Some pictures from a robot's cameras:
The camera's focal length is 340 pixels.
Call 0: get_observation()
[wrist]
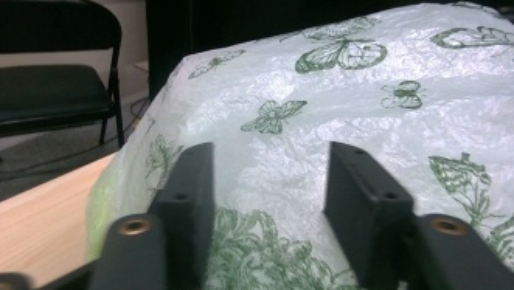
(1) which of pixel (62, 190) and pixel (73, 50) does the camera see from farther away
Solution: pixel (73, 50)
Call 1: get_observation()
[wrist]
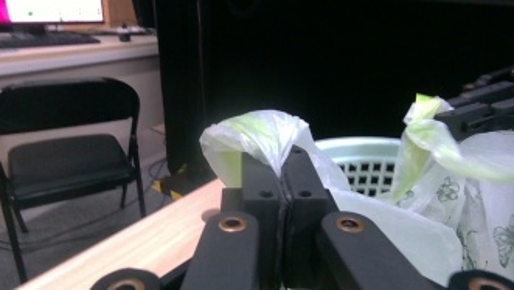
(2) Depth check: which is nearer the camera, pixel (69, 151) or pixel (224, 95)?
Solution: pixel (69, 151)
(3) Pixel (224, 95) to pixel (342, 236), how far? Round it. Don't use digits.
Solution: one hundred seventy-two centimetres
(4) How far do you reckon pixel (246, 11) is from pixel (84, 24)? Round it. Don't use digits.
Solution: eighty-eight centimetres
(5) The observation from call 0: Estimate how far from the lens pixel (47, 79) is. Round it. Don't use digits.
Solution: one hundred eighteen centimetres
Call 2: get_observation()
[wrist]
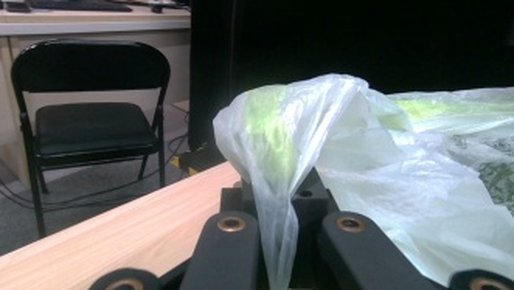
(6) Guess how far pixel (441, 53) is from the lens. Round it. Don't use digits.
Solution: one hundred seventeen centimetres
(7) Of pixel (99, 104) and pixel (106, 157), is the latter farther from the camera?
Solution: no
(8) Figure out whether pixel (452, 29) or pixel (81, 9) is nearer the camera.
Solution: pixel (452, 29)
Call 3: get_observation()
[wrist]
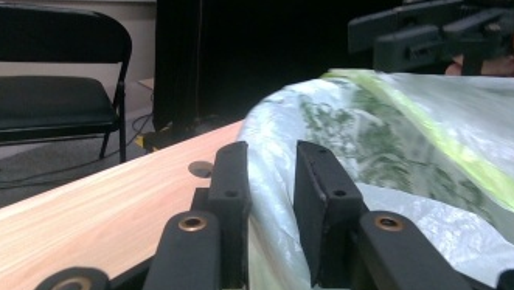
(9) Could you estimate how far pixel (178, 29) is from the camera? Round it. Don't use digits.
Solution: one hundred fifty centimetres
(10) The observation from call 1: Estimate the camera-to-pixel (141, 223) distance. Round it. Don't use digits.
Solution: fifty-six centimetres
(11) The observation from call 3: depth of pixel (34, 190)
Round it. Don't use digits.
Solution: one hundred thirty-two centimetres
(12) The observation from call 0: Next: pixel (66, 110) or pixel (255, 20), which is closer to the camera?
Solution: pixel (66, 110)
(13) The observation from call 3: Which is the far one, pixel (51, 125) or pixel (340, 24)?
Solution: pixel (340, 24)
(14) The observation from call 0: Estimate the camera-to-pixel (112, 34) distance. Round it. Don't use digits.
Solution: one hundred one centimetres
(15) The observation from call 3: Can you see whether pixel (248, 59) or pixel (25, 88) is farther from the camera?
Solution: pixel (248, 59)
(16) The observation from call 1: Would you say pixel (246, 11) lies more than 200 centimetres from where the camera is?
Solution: no
